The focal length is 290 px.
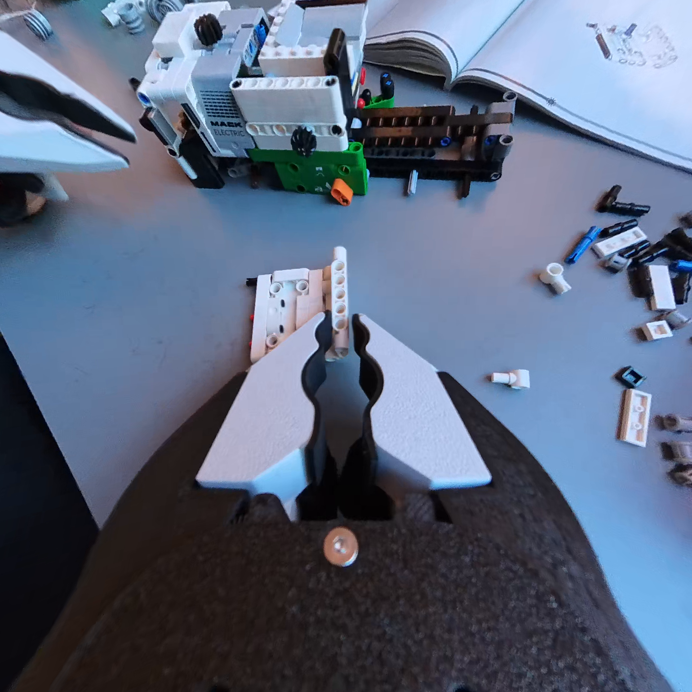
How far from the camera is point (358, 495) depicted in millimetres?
137

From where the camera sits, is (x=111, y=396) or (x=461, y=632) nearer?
(x=461, y=632)

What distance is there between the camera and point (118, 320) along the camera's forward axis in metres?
0.187

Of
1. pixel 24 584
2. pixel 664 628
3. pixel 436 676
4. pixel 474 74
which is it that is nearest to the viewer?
pixel 436 676

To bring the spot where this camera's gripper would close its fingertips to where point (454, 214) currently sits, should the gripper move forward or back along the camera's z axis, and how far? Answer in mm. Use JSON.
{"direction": "forward", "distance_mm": 25}

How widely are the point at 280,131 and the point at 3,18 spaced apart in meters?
0.429

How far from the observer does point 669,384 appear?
0.133 meters

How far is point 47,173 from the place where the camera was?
15.7cm

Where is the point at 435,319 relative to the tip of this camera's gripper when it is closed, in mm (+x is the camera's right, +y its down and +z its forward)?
(50, 0, 6)

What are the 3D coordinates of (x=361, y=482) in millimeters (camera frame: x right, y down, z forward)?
(7, 65, 139)

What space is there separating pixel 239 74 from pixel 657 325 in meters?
0.247

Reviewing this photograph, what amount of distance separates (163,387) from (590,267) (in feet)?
0.806

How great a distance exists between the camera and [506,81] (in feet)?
0.608

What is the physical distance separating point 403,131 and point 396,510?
0.658 feet

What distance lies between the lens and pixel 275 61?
5.81 inches

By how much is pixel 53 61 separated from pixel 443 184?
1.369 feet

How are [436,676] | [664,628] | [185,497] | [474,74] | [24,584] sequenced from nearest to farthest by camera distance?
[436,676]
[185,497]
[664,628]
[24,584]
[474,74]

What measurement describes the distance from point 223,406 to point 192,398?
98 millimetres

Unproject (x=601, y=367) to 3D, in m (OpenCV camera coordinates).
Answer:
(0.123, 0.010, 0.139)

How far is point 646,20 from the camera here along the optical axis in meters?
0.191

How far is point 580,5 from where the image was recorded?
0.647 feet

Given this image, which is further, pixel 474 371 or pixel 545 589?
pixel 474 371

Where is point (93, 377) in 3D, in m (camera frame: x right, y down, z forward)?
(-0.154, 0.019, 0.177)

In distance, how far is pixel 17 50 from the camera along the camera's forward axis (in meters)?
0.137

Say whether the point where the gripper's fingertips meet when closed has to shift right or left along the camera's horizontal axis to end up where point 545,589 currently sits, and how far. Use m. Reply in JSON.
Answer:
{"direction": "right", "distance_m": 0.031}

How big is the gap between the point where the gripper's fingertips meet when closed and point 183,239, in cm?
13.5

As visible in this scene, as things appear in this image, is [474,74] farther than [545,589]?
Yes
